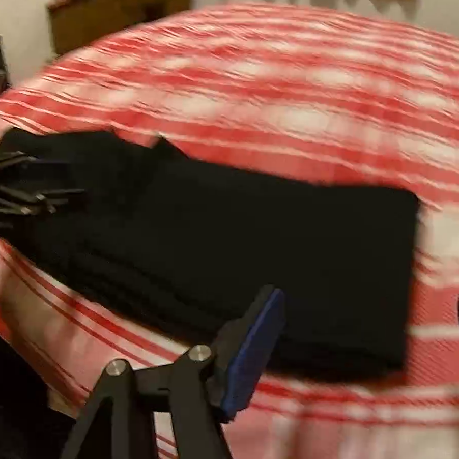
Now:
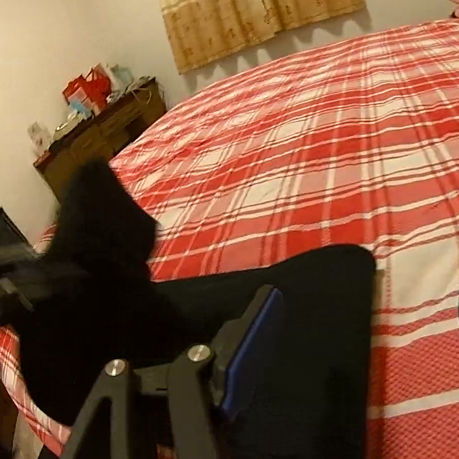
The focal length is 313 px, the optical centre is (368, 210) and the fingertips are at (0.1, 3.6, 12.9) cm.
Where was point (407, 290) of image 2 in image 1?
[441, 246]
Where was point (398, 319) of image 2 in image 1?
[427, 263]
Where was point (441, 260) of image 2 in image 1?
out of view
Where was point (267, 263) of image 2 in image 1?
[308, 180]
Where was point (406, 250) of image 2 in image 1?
[439, 215]
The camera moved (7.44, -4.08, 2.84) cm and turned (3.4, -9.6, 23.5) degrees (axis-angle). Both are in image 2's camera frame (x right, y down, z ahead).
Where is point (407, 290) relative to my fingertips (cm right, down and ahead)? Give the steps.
Same point in image 1: (441, 246)
Lens distortion: small
Without the rotation = (441, 246) rotated by (-3.4, 9.6, -23.5) degrees = (511, 222)
Parallax in x = 511 - 407 = 104 px
Pixels from centre = 511 - 368 = 143 px
Depth = (focal length * move right - pixels from centre * move ahead) / parallax = (313 * 7.44 - 143 * 2.84) / 104 = (2328.72 - 406.12) / 104 = 1922.6 / 104 = 18.5 cm
Right of the camera ~ 2.4 cm
Down from the camera ~ 4.9 cm
From the fingertips = (right, down, depth) - fingertips = (2.4, 4.9, 18.5) - (0.1, 3.6, 12.9) = (2.3, 1.3, 5.6) cm
Between the fingers? no
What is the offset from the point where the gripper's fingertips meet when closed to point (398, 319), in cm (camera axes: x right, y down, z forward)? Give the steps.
Same point in image 1: (427, 263)
Lens distortion: small
Without the rotation = (427, 263) rotated by (-3.4, 9.6, -23.5) degrees = (505, 244)
Parallax in x = 505 - 398 = 107 px
Pixels from centre = 505 - 368 = 137 px
Depth = (focal length * move right - pixels from centre * move ahead) / parallax = (313 * 7.44 - 137 * 2.84) / 107 = (2328.72 - 389.08) / 107 = 1939.64 / 107 = 18.1 cm
Right of the camera ~ 1.8 cm
Down from the camera ~ 6.6 cm
From the fingertips = (right, down, depth) - fingertips = (1.8, 6.6, 18.1) - (0.1, 3.6, 12.9) = (1.7, 3.0, 5.2) cm
Between the fingers? no
